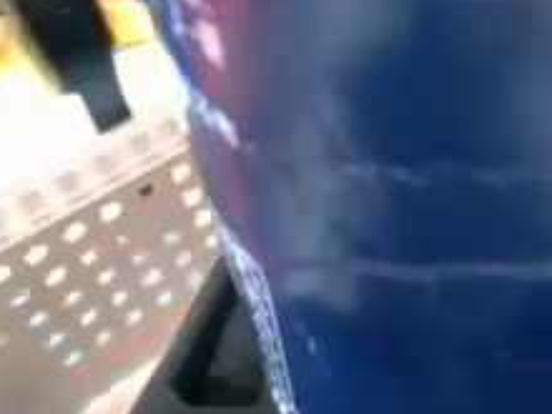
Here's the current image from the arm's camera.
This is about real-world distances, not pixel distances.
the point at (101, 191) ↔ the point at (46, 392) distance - 7.3cm
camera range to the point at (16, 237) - 23.6cm
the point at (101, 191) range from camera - 24.0cm
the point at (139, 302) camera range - 27.2cm
